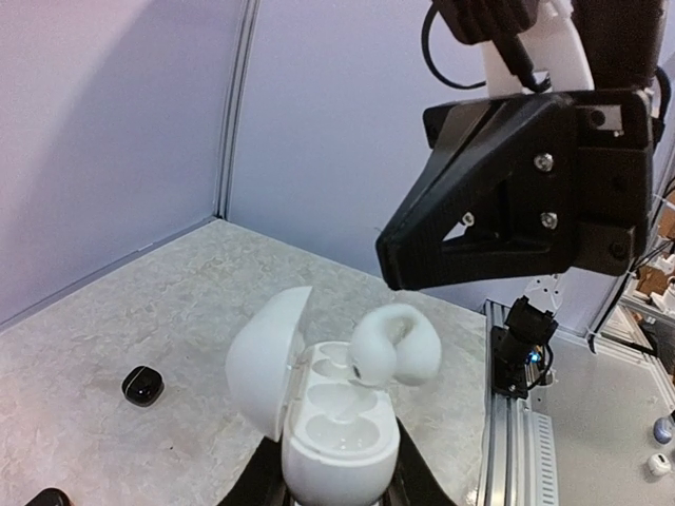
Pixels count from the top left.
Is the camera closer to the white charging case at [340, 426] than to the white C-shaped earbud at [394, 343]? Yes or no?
Yes
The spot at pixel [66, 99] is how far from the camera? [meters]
About 0.426 meters
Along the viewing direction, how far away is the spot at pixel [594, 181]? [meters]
About 0.103 meters
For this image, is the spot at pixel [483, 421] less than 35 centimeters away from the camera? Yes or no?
No
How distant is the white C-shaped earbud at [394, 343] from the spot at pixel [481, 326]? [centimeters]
About 68.9 centimeters
